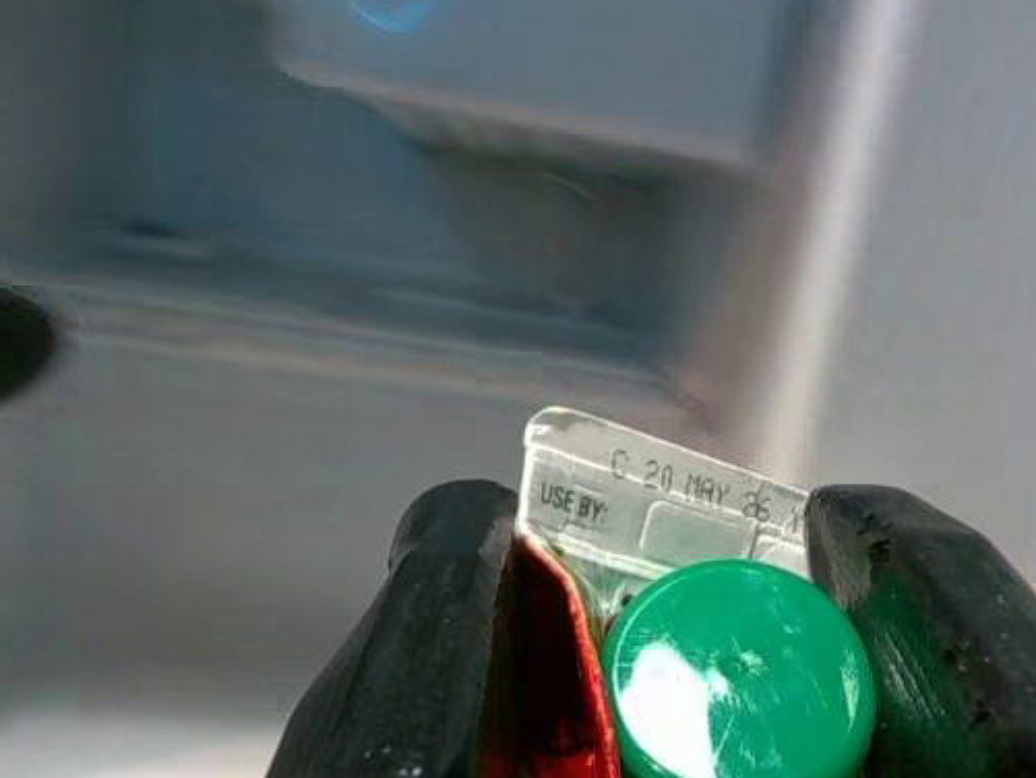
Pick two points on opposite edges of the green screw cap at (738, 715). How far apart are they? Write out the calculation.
Real span ≈ 2.3 cm
Opposite edges: (620, 739), (873, 688)
Span in pixels = √((873 - 620)² + (739 - 688)²) = 258 px
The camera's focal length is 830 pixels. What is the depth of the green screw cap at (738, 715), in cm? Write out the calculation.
Depth = focal length · real span / span in pixels = 830 · 2.3 / 258 = 7.4 cm
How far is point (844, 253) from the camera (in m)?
0.25
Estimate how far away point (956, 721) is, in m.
0.06
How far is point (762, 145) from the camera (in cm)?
29.2
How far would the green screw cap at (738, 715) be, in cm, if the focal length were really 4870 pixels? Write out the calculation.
Depth = focal length · real span / span in pixels = 4870 · 2.3 / 258 = 43.4 cm
